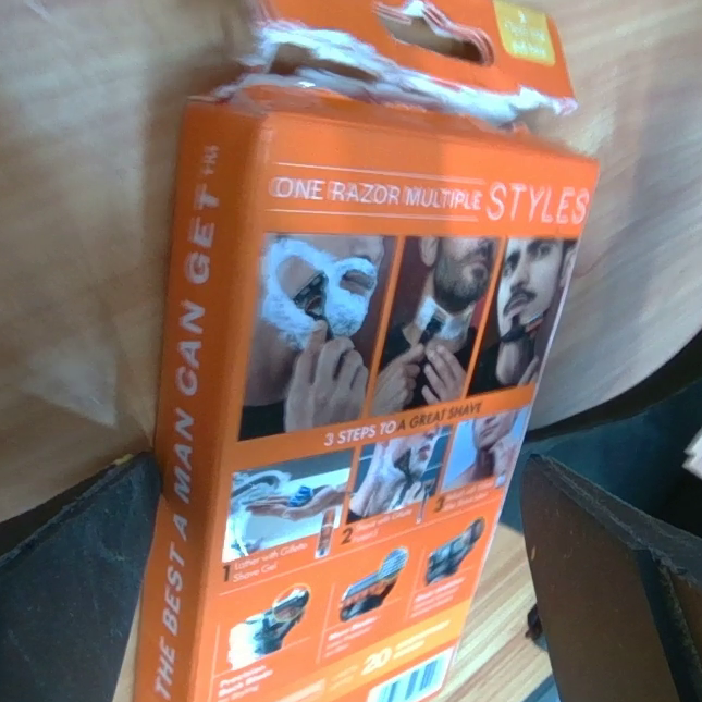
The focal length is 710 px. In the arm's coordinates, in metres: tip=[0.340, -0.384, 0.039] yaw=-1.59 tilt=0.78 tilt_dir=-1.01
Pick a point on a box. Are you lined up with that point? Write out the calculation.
Box: pixel (354, 441)
Going straight down, the gripper lands at: (335, 469)
Offset right in the image ≈ 0.006 m
Offset up in the image ≈ 0.005 m
Image right, in the arm's axes = (cos(yaw), sin(yaw)) = (cos(-1.59), sin(-1.59)) = (-0.019, -1.000)
Image up, in the arm's axes = (-sin(yaw), cos(yaw)) = (1.000, -0.019)
Move = offset right × image right + offset up × image up = 0.006 × (-0.019, -1.000) + 0.005 × (1.000, -0.019) = (0.005, -0.006) m
New position = tip + move = (0.340, -0.384) + (0.005, -0.006) = (0.345, -0.390) m
Length of the move = √(0.005² + (-0.006)²) = 0.008 m
Lined up (within 0.02 m)? 0.008 < 0.02, so yes
